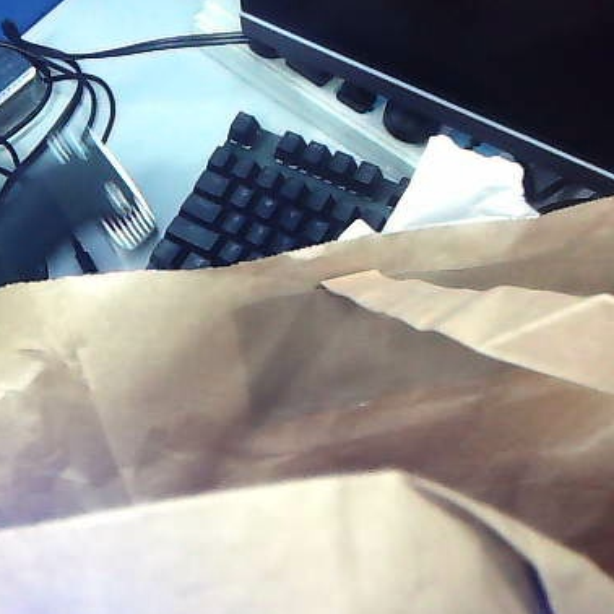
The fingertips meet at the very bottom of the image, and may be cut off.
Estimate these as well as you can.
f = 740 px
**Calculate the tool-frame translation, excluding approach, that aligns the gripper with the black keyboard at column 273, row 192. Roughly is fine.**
2 inches to the right and 4 inches down.

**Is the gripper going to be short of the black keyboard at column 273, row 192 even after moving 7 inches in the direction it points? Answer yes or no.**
Yes.

